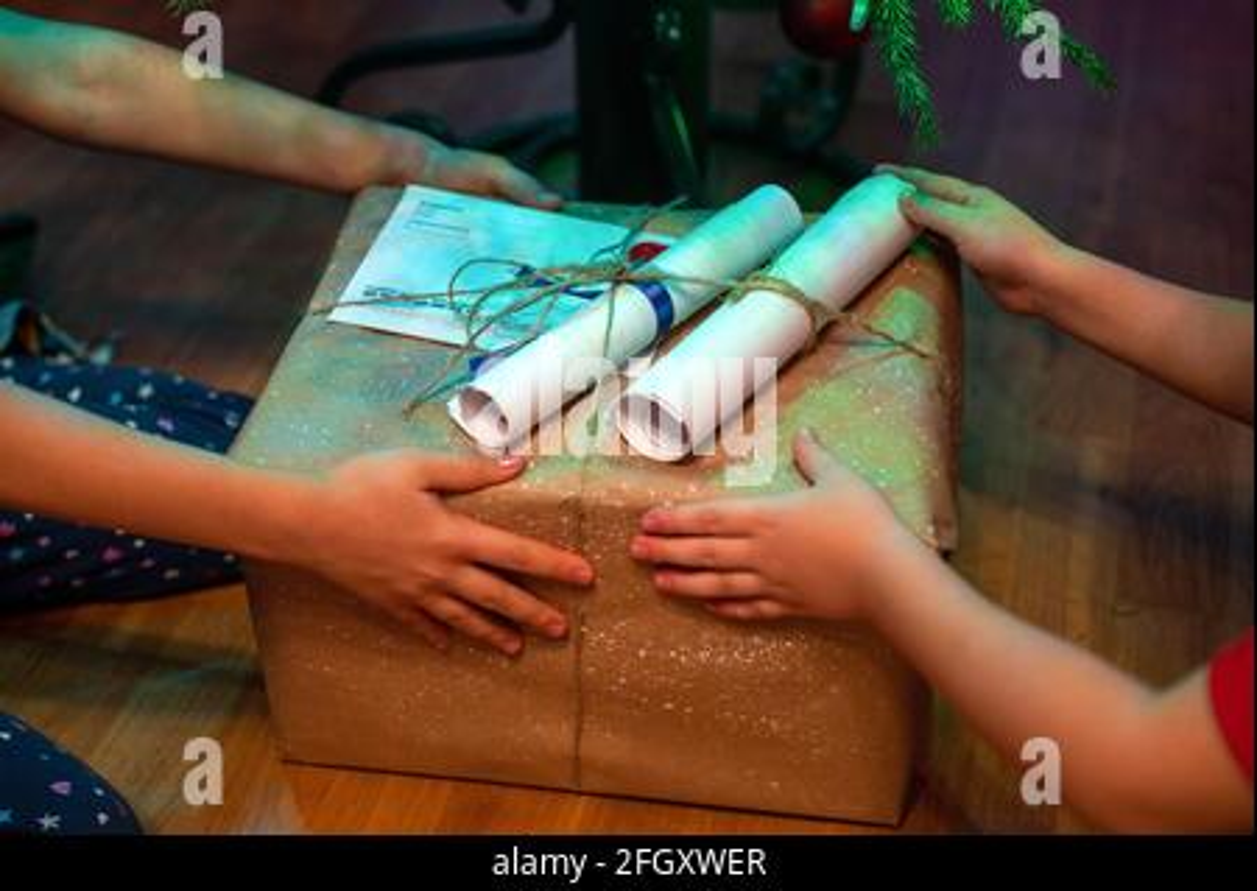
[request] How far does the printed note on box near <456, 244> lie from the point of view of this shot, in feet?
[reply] approximately 5.3 feet
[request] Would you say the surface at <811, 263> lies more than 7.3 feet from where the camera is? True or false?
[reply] false
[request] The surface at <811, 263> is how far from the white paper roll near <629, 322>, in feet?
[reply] approximately 0.4 feet
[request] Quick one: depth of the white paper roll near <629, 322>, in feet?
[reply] approximately 4.9 feet
